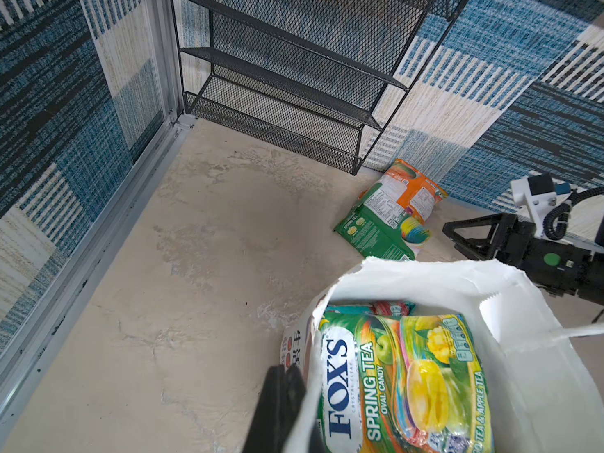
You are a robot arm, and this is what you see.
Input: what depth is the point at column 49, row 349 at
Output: About 334 mm
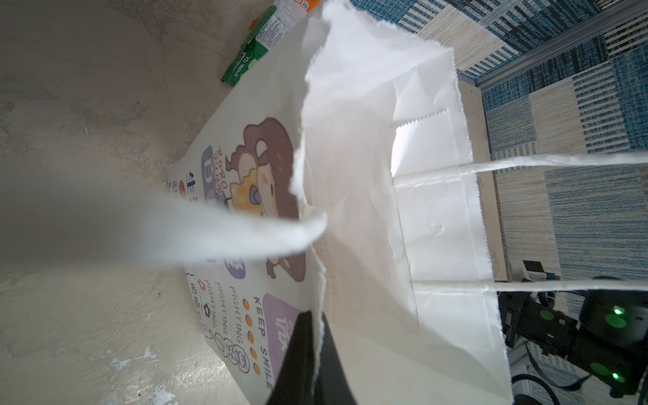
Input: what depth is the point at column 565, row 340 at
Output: About 318 mm
